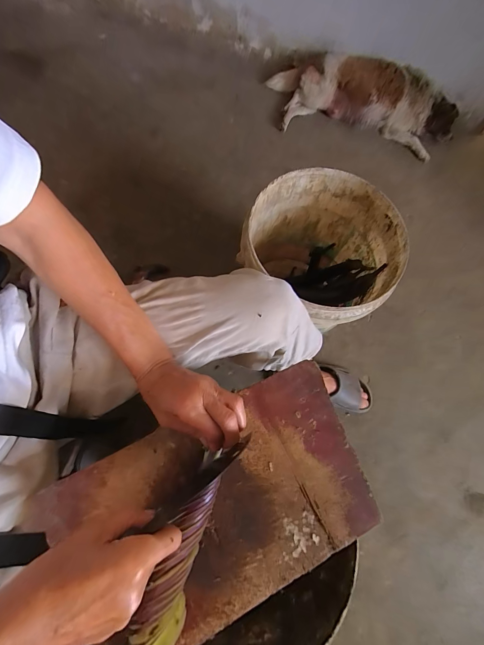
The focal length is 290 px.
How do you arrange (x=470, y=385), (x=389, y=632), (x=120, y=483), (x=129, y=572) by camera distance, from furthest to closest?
(x=470, y=385) > (x=389, y=632) > (x=120, y=483) > (x=129, y=572)

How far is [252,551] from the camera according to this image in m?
0.328

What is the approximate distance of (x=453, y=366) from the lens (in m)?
0.788

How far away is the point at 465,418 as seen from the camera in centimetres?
74.1

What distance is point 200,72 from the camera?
0.963 m

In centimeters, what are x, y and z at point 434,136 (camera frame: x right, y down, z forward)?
(68.1, -65.8, 102.2)

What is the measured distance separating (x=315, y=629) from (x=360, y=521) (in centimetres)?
13.9

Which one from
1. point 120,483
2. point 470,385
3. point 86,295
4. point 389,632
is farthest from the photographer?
point 470,385

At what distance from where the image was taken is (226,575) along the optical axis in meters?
0.319

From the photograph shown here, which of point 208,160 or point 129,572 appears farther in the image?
point 208,160

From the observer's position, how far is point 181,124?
0.942 metres

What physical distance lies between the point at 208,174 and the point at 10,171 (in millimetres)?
815

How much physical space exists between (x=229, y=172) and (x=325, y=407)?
82.4 centimetres

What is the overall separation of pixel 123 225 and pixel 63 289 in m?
0.870

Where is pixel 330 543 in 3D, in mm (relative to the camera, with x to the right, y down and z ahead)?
(102, 255, 333)

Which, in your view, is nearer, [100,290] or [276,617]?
[100,290]

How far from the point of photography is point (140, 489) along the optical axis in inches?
13.39

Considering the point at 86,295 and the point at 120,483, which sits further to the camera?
the point at 120,483

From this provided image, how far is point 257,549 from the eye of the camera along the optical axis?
32.9 centimetres

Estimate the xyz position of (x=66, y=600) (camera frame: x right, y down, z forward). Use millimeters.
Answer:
(-116, 184, 192)

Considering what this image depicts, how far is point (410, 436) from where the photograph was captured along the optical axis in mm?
729

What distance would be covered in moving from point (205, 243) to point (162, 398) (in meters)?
0.802

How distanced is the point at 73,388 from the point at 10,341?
0.357 ft
